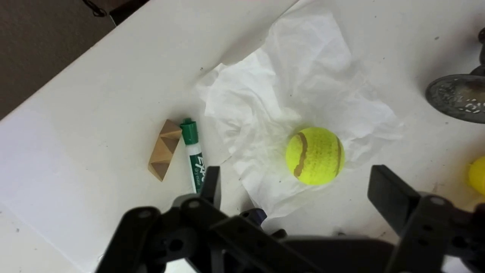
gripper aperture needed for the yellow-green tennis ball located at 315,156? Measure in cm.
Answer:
6.0 centimetres
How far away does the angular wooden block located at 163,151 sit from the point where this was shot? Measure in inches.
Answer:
11.6 inches
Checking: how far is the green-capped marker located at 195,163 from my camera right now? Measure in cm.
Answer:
30.5 centimetres
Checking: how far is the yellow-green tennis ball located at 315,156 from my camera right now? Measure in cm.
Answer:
27.7 centimetres
